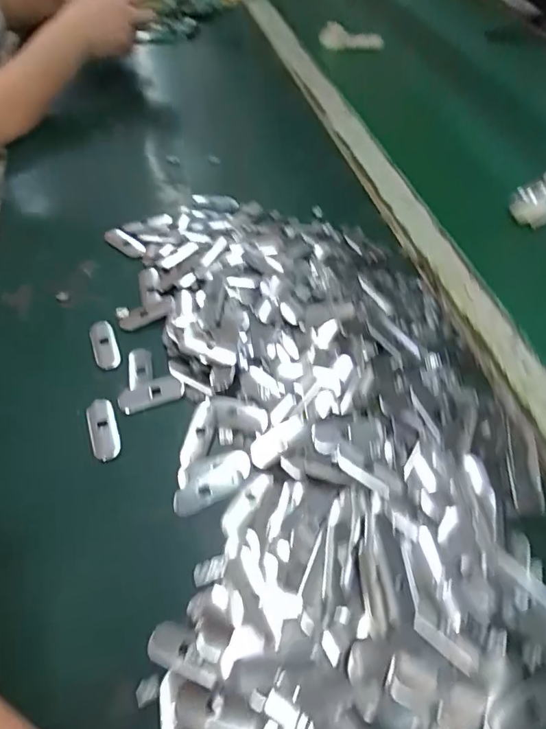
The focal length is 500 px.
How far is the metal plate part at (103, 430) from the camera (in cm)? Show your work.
Edge pixels: (97, 399), (109, 461)
Real size ≈ 4.8 cm
Size in the image = √((109 - 97)² + (461 - 399)²) = 63 px
Distance = focal length · real size / size in the image = 500 · 4.8 / 63 = 38.1 cm
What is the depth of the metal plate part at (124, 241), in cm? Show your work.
Edge pixels: (106, 231), (143, 255)
Real size ≈ 4.6 cm
Size in the image = √((143 - 106)² + (255 - 231)²) = 44 px
Distance = focal length · real size / size in the image = 500 · 4.6 / 44 = 52.3 cm
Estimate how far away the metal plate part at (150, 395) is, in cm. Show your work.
Edge pixels: (117, 404), (181, 384)
Real size ≈ 5.3 cm
Size in the image = √((181 - 117)² + (404 - 384)²) = 67 px
Distance = focal length · real size / size in the image = 500 · 5.3 / 67 = 39.6 cm
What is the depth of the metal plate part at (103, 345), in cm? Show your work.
Edge pixels: (99, 321), (111, 370)
Real size ≈ 4.4 cm
Size in the image = √((111 - 99)² + (370 - 321)²) = 50 px
Distance = focal length · real size / size in the image = 500 · 4.4 / 50 = 44.0 cm
